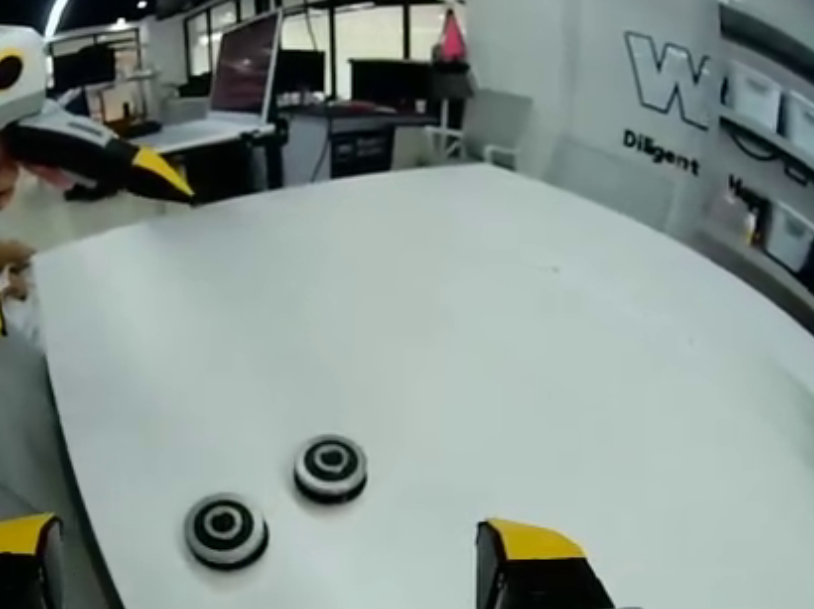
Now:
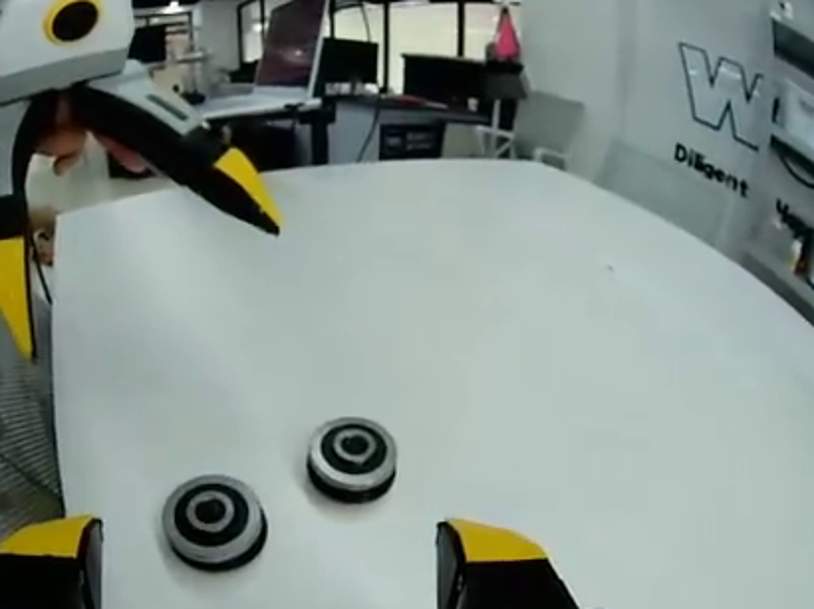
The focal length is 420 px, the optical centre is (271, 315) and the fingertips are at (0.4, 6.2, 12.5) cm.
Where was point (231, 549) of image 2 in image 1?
[242, 551]
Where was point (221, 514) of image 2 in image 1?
[232, 524]
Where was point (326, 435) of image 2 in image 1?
[307, 451]
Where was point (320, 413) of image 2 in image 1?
[300, 431]
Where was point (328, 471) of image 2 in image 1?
[312, 480]
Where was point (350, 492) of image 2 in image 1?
[331, 496]
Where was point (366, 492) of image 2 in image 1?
[344, 495]
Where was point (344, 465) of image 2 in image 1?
[324, 474]
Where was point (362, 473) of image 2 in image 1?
[339, 479]
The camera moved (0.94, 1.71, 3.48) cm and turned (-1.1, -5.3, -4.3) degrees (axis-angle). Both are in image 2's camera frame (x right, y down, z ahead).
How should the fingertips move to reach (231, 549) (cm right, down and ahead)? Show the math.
Match in image 1: (242, 551)
Lens distortion: too large to triangulate
Estimated depth ~ 14.7 cm
Right of the camera ~ -1.6 cm
Down from the camera ~ 9.3 cm
Offset = (right, down, depth) - fingertips = (-1.6, 9.3, 14.7) - (0.4, 6.2, 12.5) = (-2.0, 3.1, 2.2) cm
Between the fingers? no
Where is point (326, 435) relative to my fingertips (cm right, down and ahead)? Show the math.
Match in image 1: (307, 451)
Lens distortion: too large to triangulate
Estimated depth ~ 19.4 cm
Right of the camera ~ 2.6 cm
Down from the camera ~ 5.7 cm
Offset = (right, down, depth) - fingertips = (2.6, 5.7, 19.4) - (0.4, 6.2, 12.5) = (2.2, -0.5, 6.9) cm
Between the fingers? no
